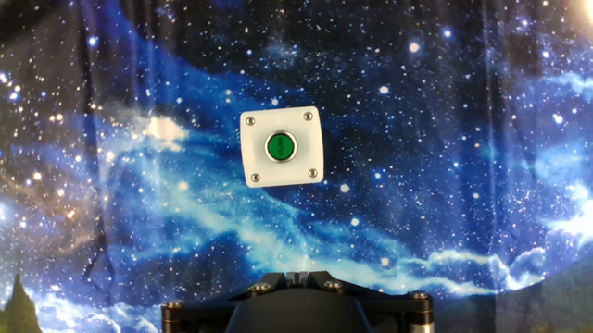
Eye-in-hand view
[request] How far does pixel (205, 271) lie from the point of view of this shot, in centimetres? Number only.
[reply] 45.5
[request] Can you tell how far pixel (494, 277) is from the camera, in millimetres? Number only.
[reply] 448
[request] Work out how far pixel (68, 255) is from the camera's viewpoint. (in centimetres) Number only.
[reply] 45.7
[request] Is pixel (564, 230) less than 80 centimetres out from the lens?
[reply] yes
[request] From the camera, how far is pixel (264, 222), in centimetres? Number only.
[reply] 45.1
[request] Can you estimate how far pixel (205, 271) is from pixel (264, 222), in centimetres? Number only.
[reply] 8.4
